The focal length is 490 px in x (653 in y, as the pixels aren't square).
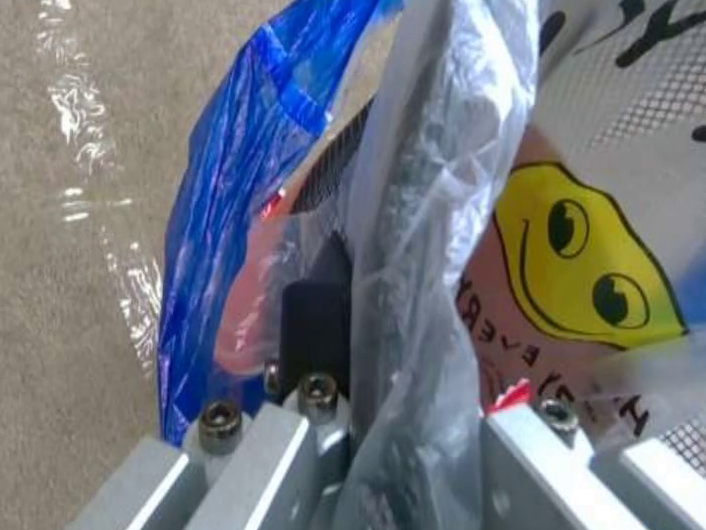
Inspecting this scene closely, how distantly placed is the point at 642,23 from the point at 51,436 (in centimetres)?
44.3

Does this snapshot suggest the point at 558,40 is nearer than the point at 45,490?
Yes

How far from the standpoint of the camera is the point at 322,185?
0.142 meters

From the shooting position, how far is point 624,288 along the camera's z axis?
0.209 meters

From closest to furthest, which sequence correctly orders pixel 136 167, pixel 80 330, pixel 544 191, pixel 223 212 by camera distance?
pixel 223 212 → pixel 544 191 → pixel 80 330 → pixel 136 167

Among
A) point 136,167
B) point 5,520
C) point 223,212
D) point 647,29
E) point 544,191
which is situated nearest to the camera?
point 223,212

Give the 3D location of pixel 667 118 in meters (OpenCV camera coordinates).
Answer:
(0.114, -0.040, 0.189)

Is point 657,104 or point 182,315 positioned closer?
point 182,315

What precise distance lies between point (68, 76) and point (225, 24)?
18.6cm

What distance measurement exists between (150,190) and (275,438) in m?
0.442

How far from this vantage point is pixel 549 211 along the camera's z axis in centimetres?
21.9

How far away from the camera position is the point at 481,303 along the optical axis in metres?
0.242

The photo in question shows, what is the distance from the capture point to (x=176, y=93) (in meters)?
0.513

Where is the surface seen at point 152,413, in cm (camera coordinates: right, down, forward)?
(-18.5, 10.3, 43.3)

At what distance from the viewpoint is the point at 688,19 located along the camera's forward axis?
0.176m

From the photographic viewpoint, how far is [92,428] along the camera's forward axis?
40.2 centimetres

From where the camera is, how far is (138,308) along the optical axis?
0.445m

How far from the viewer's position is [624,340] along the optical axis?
0.696ft

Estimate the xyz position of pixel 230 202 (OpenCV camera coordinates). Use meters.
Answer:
(-0.040, -0.015, 0.156)

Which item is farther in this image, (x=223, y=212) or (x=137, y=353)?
(x=137, y=353)

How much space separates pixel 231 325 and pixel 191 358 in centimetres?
2.2

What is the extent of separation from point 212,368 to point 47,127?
384 mm

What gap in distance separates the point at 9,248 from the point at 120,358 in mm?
118
